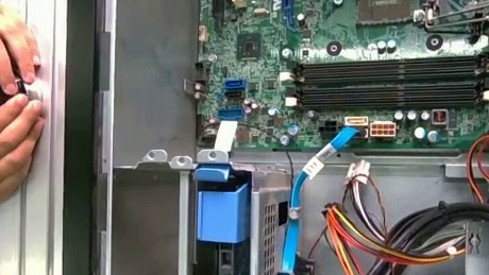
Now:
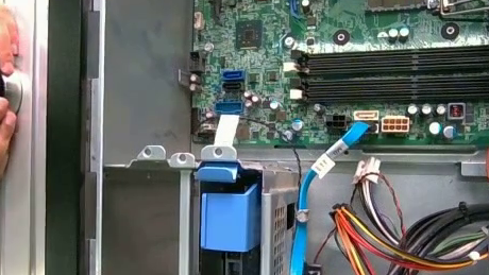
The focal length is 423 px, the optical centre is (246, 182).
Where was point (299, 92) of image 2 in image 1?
[294, 100]
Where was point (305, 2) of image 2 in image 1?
[301, 16]
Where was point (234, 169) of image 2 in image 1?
[226, 170]
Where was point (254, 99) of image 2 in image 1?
[253, 106]
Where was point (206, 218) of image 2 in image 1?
[202, 213]
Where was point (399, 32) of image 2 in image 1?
[387, 44]
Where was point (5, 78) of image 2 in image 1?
[27, 86]
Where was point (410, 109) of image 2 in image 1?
[397, 115]
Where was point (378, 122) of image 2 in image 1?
[368, 127]
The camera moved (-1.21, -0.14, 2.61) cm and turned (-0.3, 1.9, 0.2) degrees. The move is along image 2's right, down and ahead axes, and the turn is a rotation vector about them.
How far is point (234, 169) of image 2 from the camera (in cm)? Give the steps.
In image 1: (226, 170)
Lens distortion: small
With the camera's turn undone = (226, 170) rotated by (0.3, -1.9, -0.2) degrees = (212, 168)
Parallax in x = 212 − 234 = -22 px
Pixels from centre = 212 − 246 = -34 px
Depth = (focal length × move right − pixels from centre × move ahead) ÷ parallax = (423 × (-1.21) − (-34) × 2.61) ÷ (-22) = (-511.83 − (-88.74)) ÷ (-22) = -423.09 ÷ (-22) = 19.2 cm
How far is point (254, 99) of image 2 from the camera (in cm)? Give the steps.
In image 1: (253, 106)
Lens distortion: small
With the camera's turn undone = (253, 106) rotated by (0.3, -1.9, -0.2) degrees = (239, 104)
Parallax in x = 239 − 254 = -15 px
Pixels from centre = 239 − 246 = -7 px
Depth = (focal length × move right − pixels from centre × move ahead) ÷ parallax = (423 × (-1.21) − (-7) × 2.61) ÷ (-15) = (-511.83 − (-18.27)) ÷ (-15) = -493.56 ÷ (-15) = 32.9 cm
